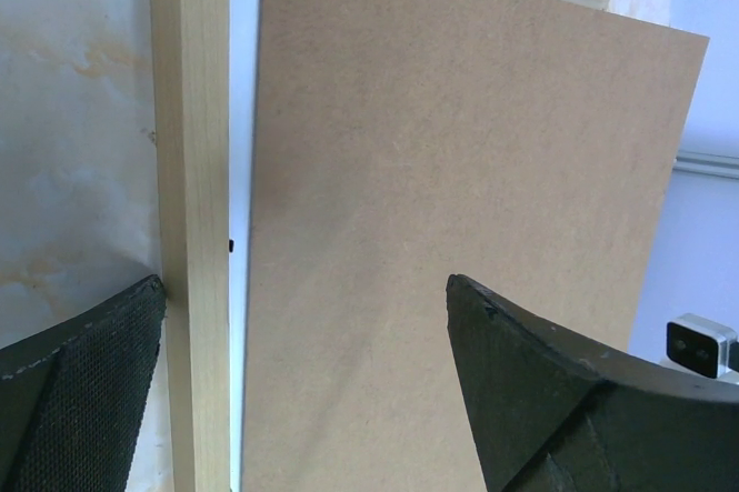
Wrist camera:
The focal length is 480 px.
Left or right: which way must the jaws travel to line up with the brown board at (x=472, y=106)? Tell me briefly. Looks like right.
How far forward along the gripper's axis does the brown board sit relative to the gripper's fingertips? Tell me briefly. Estimated 0.097 meters.
